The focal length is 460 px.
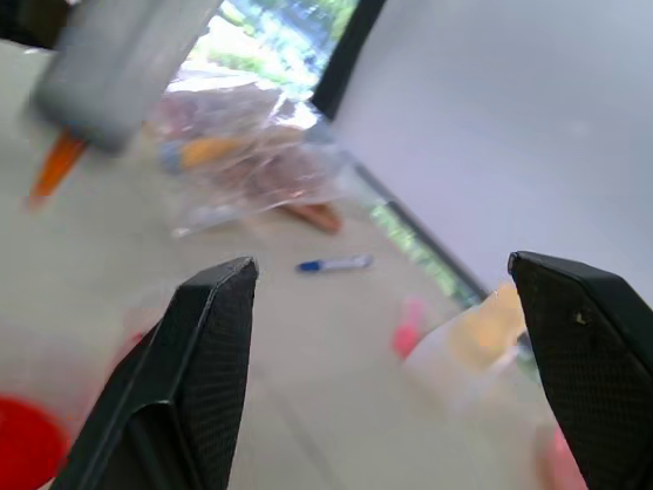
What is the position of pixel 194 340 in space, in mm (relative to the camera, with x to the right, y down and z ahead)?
(-19, 14, 66)

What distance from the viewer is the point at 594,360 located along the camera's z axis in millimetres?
70

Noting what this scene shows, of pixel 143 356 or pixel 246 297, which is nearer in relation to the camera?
pixel 143 356

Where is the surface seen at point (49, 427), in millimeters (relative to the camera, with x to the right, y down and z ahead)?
(-149, 98, 245)

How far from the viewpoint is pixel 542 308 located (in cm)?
8.7

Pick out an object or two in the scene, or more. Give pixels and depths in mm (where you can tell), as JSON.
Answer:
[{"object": "crumpled clear bag", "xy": [247, 157]}, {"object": "blue pen", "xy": [334, 261], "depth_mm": 606}]

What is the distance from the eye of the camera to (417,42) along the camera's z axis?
0.81m

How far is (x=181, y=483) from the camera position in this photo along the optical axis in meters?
0.06

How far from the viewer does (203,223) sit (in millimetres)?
504

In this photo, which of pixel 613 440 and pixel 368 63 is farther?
pixel 368 63

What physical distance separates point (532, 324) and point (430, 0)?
2.725 feet

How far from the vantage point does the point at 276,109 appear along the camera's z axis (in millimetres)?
638

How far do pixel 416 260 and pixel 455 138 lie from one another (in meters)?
0.21

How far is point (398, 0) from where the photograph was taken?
82.7 centimetres

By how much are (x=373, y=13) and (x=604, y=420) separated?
90.7cm

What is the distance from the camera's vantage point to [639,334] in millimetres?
64

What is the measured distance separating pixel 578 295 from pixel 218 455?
62mm

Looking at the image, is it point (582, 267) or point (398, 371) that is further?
point (398, 371)
